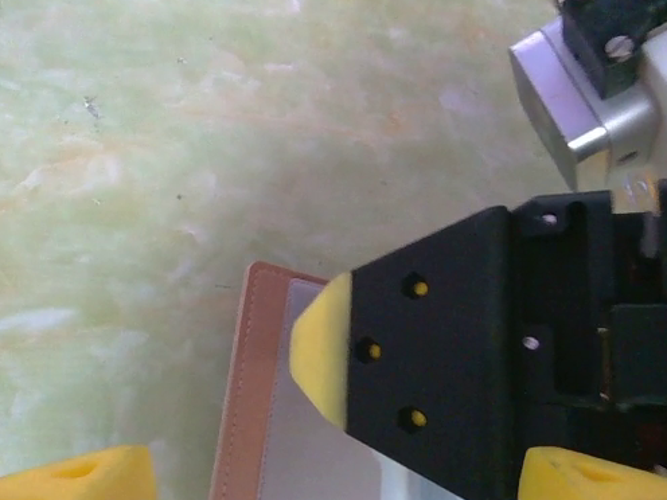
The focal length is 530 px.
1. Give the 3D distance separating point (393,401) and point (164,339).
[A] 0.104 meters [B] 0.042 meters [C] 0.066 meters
A
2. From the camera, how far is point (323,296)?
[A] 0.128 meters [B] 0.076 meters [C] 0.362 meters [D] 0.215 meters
A
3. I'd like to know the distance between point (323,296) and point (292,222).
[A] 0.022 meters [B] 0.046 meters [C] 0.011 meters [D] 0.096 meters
D
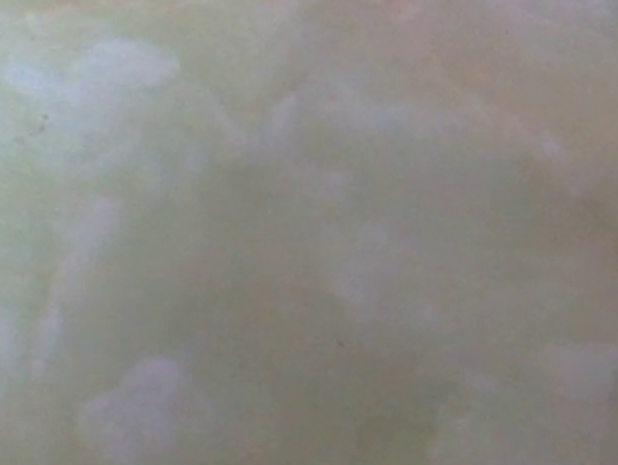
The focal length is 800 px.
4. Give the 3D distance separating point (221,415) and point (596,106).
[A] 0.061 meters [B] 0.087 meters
A
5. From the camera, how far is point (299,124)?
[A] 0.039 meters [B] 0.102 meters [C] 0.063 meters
B
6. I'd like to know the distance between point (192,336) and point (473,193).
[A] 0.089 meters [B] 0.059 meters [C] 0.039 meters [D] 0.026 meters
C
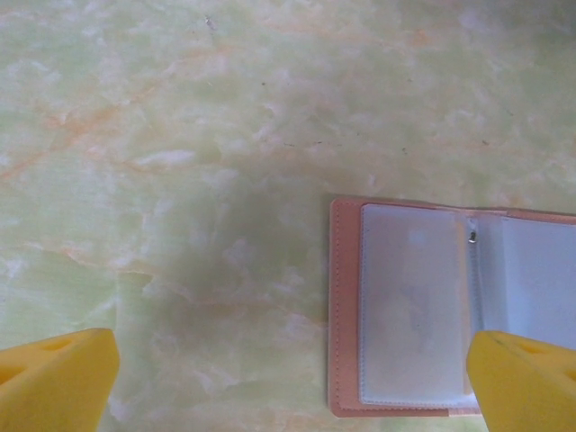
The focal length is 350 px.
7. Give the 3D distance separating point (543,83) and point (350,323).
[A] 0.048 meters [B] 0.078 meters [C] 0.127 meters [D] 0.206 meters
D
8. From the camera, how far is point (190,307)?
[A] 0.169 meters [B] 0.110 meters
A
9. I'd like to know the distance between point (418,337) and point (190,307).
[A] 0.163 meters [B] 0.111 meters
B
